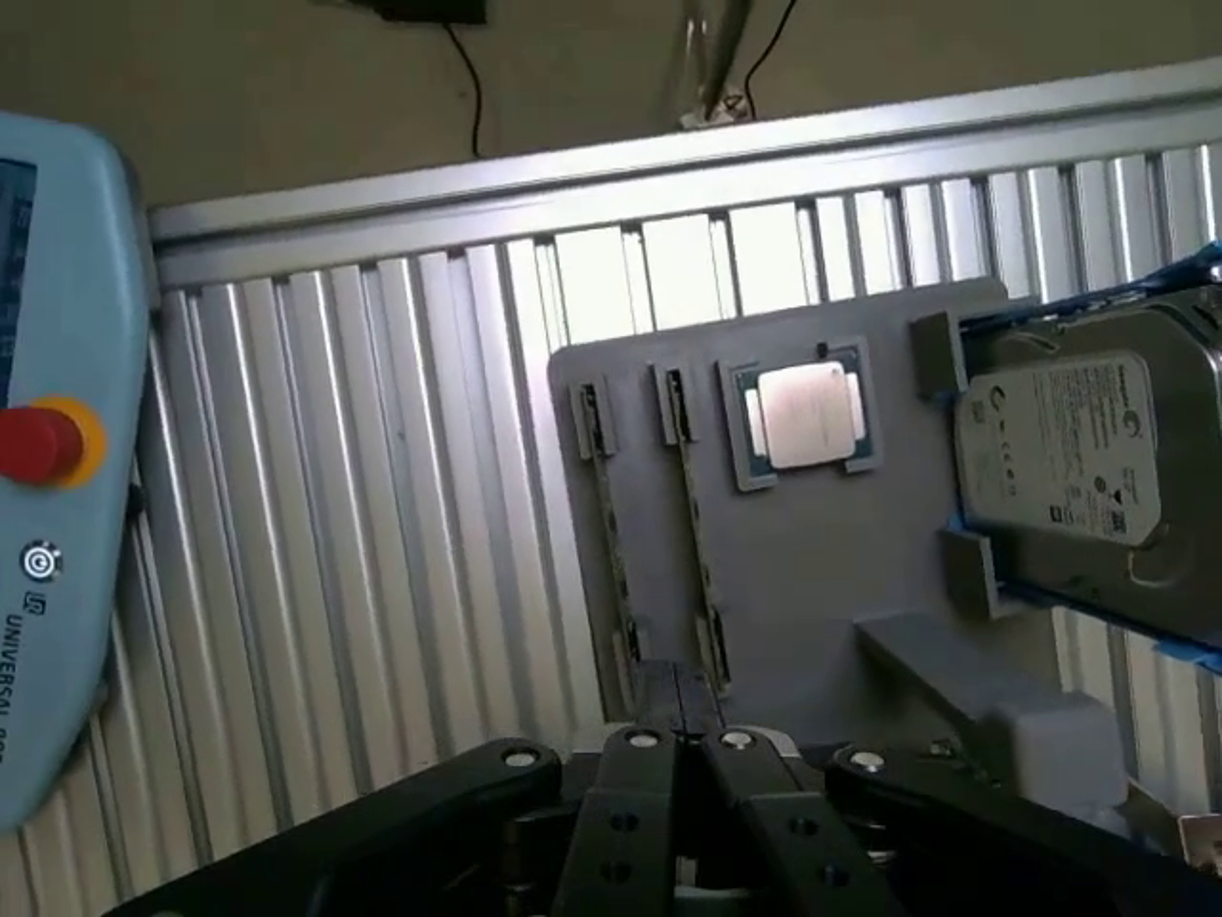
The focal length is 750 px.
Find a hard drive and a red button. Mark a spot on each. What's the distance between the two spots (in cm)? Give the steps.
Hard drive: at (1089, 421), depth ≈ 23.9 cm
Red button: at (41, 438), depth ≈ 27.8 cm
Gap in the image plane ≈ 36.7 cm
Depth gap = 27.8 - 23.9 = 3.9 cm
Total distance = √(gap in the image plane² + depth gap²) = √(36.7² + 3.9²) = 36.9 cm
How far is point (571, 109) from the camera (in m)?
1.17
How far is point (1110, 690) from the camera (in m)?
0.35
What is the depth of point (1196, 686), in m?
0.35
